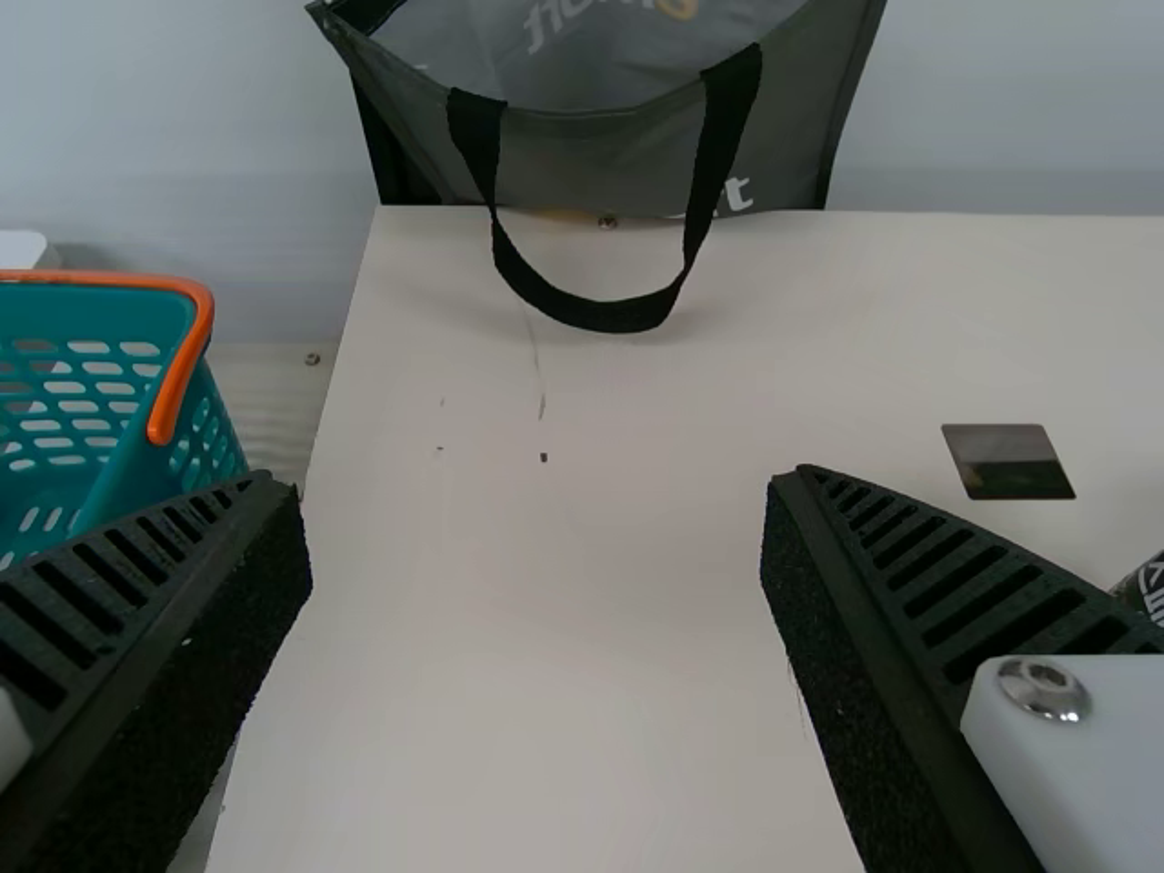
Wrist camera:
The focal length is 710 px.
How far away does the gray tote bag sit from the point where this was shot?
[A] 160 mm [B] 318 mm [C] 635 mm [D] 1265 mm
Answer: B
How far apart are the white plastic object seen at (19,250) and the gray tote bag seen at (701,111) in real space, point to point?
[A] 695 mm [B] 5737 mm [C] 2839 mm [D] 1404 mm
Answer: A
